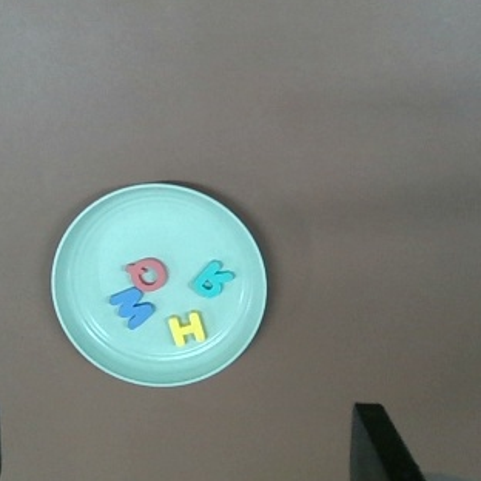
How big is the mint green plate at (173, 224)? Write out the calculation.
Actual size ≈ 20.1 cm
Edge pixels: (53, 285), (265, 285)
Size in pixels = 265 - 53 = 212 px
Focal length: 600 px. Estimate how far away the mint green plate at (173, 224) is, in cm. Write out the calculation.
Distance from the camera = focal length * actual size / size in pixels = 600 * 20.1 / 212 = 56.9 cm
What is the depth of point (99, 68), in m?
0.53
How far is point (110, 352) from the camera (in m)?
0.58
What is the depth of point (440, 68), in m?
0.54
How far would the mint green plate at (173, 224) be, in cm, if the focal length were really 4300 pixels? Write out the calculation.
Distance from the camera = focal length * actual size / size in pixels = 4300 * 20.1 / 212 = 407.7 cm
